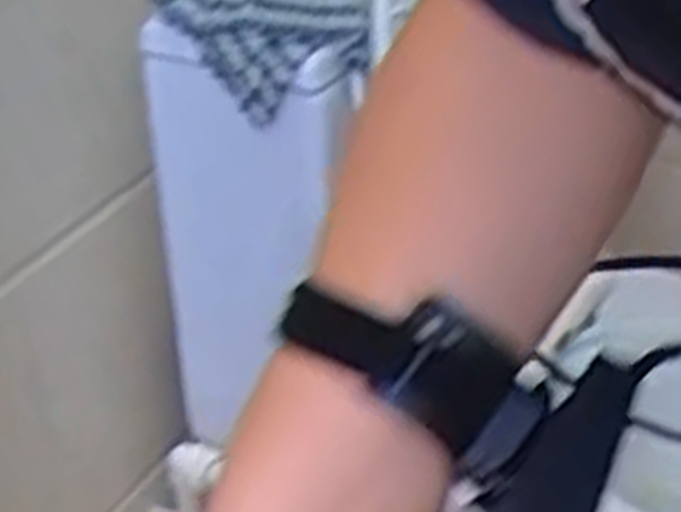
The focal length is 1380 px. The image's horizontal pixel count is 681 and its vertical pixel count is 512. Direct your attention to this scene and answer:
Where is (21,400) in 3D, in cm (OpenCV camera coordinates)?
(-26.4, 11.9, 114.4)

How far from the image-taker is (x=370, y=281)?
1.357 ft

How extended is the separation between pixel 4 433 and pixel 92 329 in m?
0.11

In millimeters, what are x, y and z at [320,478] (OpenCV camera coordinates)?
(-6, 63, 392)

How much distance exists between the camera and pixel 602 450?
41.0 centimetres

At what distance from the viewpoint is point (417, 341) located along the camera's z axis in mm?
396

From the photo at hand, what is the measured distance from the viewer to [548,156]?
406mm

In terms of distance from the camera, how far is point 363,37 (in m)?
0.93

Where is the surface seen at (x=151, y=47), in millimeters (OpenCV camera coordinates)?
(-132, -146, 960)

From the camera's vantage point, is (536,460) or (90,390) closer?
(536,460)

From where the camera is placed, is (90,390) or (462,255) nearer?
(462,255)

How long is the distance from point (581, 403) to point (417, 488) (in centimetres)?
5.5

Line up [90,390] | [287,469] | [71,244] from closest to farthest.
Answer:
[287,469], [71,244], [90,390]

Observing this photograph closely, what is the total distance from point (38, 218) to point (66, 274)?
0.07m

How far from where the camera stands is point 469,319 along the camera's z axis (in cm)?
40.9

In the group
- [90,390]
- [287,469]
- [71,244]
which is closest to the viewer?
[287,469]

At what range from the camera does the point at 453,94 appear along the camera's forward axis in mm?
392

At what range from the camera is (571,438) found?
40.8 centimetres

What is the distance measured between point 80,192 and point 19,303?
9.6 centimetres

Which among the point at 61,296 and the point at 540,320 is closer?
the point at 540,320

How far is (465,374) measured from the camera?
1.325 ft

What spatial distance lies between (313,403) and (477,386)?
5.0 cm

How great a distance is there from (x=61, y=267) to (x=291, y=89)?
0.26 m
